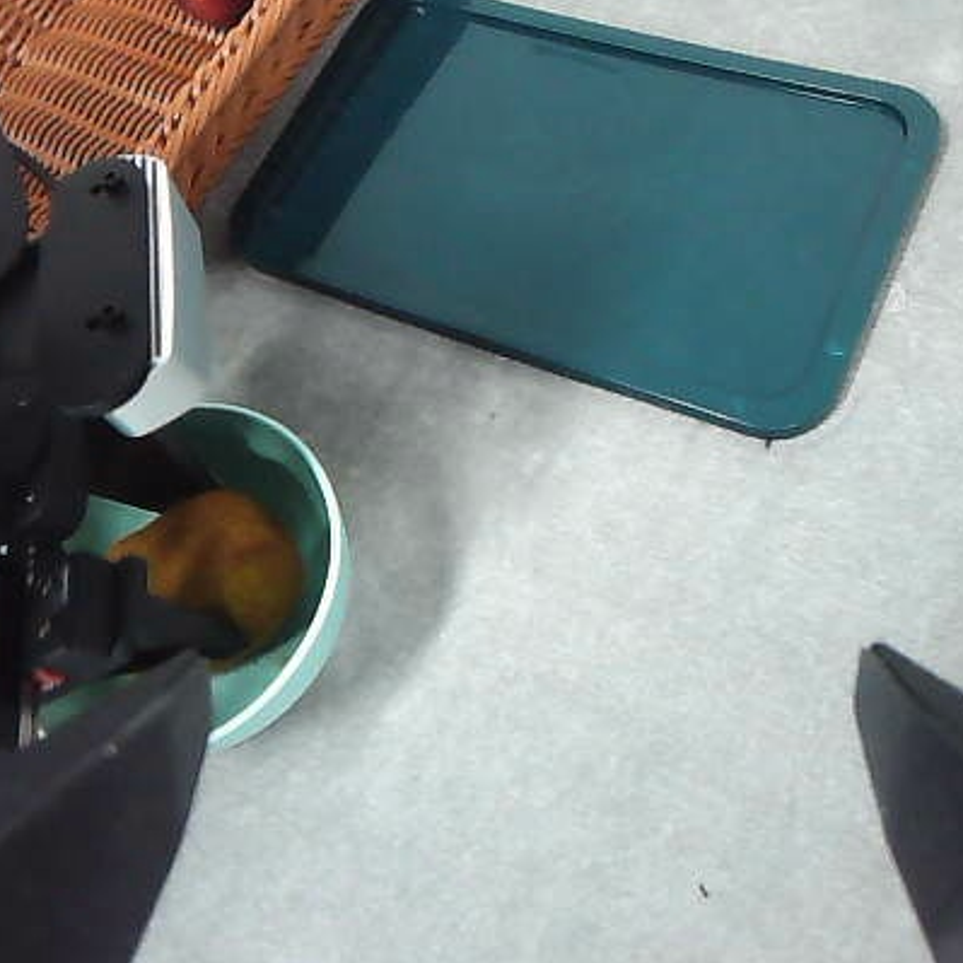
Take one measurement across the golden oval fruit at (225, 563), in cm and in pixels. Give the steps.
Actual size: about 5.4 cm
Opposite edges: (164, 514), (292, 616)
Apparent size = sqrt((292 - 164)^2 + (616 - 514)^2) = 164 px
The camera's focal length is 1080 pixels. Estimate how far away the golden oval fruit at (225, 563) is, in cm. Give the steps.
Depth = focal length * actual size / apparent size = 1080 * 5.4 / 164 = 35.6 cm
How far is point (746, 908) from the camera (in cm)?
32.6
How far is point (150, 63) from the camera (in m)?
0.52
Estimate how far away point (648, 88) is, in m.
0.47
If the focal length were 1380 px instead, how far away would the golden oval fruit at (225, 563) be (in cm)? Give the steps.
Depth = focal length * actual size / apparent size = 1380 * 5.4 / 164 = 45.4 cm
